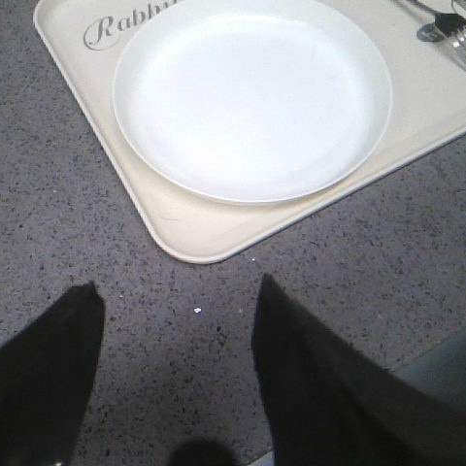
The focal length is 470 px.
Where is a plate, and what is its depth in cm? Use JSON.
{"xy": [251, 101], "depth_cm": 33.6}
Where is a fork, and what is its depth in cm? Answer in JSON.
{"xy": [461, 33], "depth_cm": 34.2}
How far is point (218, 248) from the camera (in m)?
0.285
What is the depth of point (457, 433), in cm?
6.4
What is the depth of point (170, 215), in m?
0.298
